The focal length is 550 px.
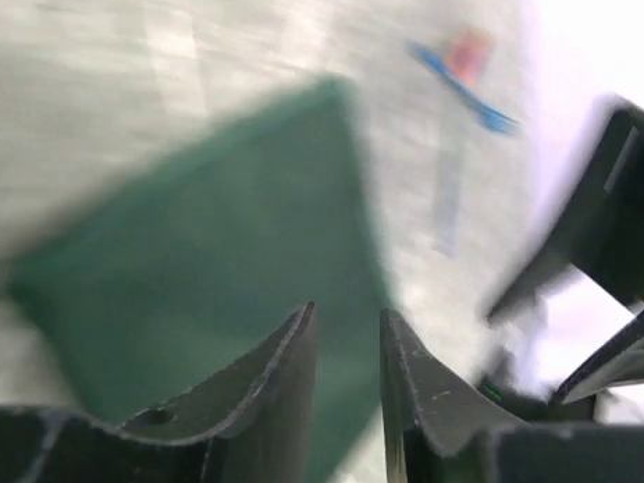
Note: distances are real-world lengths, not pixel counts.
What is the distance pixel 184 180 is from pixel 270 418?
0.18m

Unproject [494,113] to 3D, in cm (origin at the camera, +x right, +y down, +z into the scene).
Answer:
(19.3, -14.3, 59.8)

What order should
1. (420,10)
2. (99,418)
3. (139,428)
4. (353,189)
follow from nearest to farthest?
1. (139,428)
2. (99,418)
3. (353,189)
4. (420,10)

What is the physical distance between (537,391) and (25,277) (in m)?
0.58

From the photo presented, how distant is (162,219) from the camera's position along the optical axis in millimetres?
248

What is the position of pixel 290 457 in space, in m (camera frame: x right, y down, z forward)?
(-0.007, 0.046, 0.115)

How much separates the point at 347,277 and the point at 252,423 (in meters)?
0.29

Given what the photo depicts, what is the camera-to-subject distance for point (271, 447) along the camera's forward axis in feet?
0.31

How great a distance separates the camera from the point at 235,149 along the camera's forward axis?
28.2 centimetres

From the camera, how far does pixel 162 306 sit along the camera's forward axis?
9.80 inches

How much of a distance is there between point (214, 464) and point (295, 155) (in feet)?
0.89

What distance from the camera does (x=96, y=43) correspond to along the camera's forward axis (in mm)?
218

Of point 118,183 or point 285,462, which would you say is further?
point 118,183

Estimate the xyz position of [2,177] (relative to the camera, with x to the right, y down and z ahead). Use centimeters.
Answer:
(-10.9, -2.2, 19.4)

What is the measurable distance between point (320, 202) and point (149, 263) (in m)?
0.13

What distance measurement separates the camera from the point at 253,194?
0.29 m

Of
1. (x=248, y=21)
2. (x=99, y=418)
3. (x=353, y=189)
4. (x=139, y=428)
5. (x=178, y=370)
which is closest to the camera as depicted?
(x=139, y=428)

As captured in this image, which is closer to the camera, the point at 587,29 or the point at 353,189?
the point at 353,189

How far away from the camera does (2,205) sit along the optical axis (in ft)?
0.64

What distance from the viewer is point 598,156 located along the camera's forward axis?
24.8 centimetres

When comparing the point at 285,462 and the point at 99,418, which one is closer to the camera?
the point at 285,462

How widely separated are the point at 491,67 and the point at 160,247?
0.47 m

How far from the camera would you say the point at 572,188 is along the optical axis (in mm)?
256
